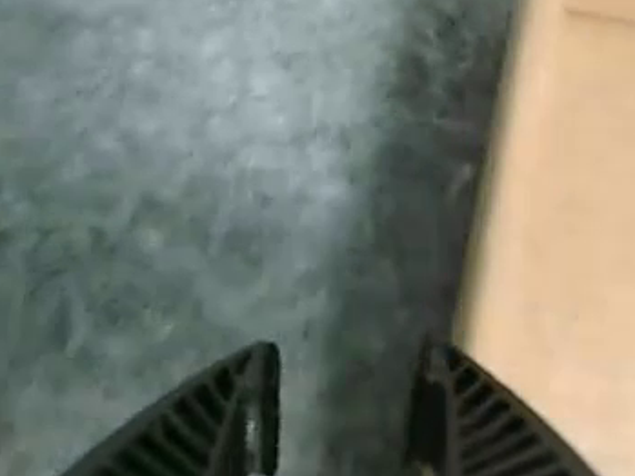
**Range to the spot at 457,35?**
6.1 inches

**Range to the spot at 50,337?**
6.1 inches

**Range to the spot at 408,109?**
6.1 inches

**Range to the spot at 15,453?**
6.0 inches

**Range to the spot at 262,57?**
6.2 inches

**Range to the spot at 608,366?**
6.0 inches

